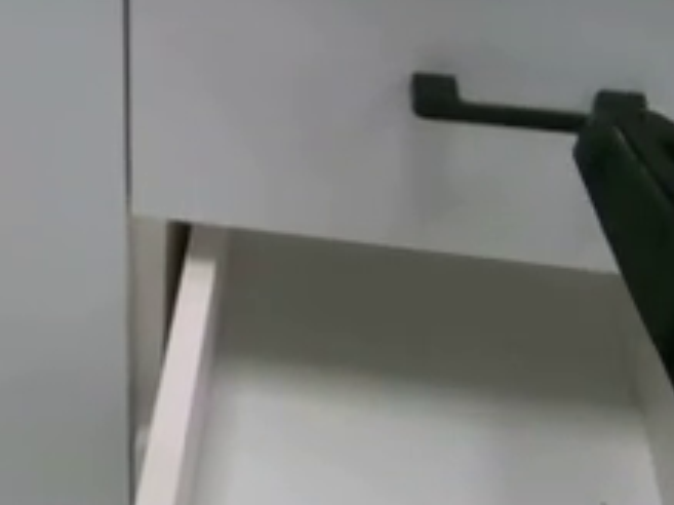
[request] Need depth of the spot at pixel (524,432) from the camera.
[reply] 70.1 cm
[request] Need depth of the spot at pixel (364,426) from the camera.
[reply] 68.5 cm
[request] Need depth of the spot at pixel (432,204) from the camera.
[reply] 53.5 cm
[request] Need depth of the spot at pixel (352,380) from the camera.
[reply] 70.8 cm
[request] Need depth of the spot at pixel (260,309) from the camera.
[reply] 73.4 cm
